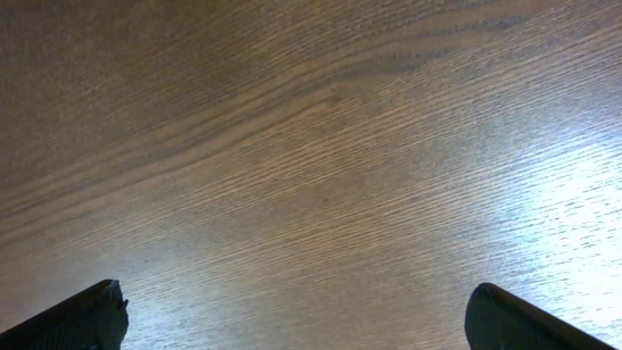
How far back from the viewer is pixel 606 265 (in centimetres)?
22.3

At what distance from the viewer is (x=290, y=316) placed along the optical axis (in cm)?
26.3

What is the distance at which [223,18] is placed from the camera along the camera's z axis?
20.4 cm

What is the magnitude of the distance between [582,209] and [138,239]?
0.28 metres

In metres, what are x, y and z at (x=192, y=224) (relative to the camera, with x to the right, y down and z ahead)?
(-0.081, 0.034, 0.249)

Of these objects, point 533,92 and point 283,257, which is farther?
point 283,257

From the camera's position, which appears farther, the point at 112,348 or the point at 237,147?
the point at 237,147

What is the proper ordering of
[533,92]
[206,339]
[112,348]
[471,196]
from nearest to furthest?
[112,348]
[533,92]
[471,196]
[206,339]

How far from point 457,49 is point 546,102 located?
55 millimetres

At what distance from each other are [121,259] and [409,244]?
20.5cm

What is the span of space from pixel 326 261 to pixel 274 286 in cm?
4.3

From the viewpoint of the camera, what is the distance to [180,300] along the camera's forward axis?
0.27 m

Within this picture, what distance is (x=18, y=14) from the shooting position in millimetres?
217

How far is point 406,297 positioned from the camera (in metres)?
0.25

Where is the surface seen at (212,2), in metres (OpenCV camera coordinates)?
(-0.056, -0.097, 0.202)

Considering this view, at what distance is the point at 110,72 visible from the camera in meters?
0.22

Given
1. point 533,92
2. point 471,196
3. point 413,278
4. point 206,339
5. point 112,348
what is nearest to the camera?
point 112,348

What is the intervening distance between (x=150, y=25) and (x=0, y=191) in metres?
0.17

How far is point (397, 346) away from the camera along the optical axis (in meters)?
0.26

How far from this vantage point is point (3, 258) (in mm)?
280

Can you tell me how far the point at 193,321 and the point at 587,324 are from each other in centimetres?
26.3

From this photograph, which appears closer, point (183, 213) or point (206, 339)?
point (183, 213)

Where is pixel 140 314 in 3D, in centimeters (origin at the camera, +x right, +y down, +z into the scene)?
(-13.2, 10.7, 28.0)
